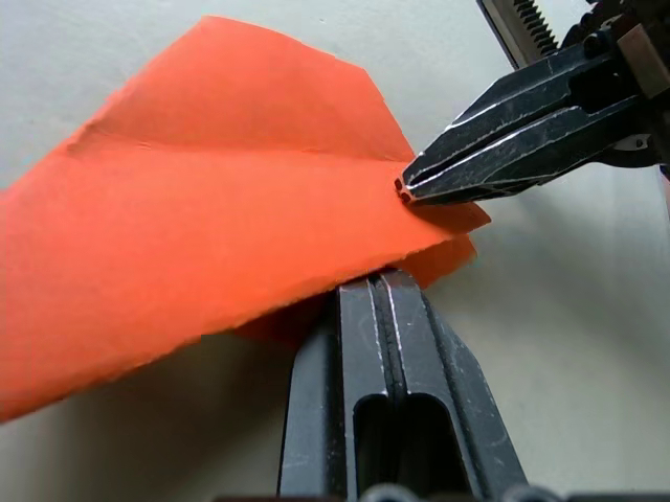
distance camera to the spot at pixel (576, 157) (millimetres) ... 110
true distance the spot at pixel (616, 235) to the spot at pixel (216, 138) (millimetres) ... 190
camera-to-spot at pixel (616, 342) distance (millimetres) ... 148
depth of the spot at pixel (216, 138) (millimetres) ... 94
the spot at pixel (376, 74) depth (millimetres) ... 155
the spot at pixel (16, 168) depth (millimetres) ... 73
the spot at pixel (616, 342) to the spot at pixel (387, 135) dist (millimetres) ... 112
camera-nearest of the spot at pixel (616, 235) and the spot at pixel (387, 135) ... spot at pixel (387, 135)
